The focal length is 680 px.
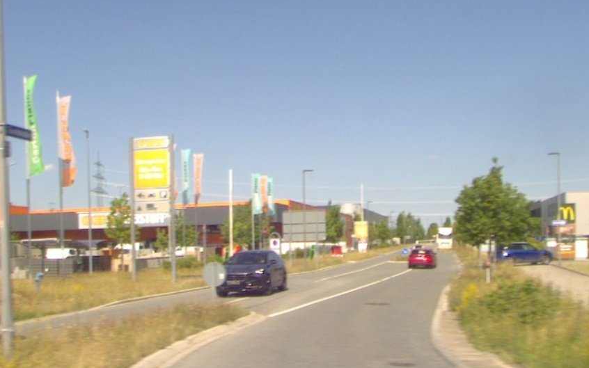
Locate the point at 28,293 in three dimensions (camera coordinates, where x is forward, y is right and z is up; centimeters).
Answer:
(2332, -935, -369)

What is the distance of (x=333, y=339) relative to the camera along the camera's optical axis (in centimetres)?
1270

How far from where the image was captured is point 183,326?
12877 mm

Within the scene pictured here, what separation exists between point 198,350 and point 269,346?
133 centimetres

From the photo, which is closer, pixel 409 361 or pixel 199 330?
pixel 409 361

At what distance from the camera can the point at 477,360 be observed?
1059cm

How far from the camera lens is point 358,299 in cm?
2242

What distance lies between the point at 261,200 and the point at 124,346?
6799cm

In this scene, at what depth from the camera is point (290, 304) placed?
2024 cm

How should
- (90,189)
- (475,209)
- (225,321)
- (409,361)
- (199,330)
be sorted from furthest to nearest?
(90,189), (475,209), (225,321), (199,330), (409,361)

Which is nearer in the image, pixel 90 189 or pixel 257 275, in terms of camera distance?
pixel 257 275

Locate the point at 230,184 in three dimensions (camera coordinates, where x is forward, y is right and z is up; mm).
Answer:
(41212, -3870, -40)

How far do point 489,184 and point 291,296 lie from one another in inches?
427

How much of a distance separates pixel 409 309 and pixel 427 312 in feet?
2.45

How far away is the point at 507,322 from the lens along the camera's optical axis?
13096 millimetres

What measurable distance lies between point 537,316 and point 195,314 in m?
6.92

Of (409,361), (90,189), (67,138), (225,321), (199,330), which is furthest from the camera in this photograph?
(90,189)

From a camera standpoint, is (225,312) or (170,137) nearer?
(225,312)

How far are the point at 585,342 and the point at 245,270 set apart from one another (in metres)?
14.5

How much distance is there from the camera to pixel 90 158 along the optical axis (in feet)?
157

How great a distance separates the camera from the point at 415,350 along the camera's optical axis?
11284 mm

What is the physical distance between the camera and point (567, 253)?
54340 millimetres

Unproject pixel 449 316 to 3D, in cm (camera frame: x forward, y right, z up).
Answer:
(1721, 389, -322)
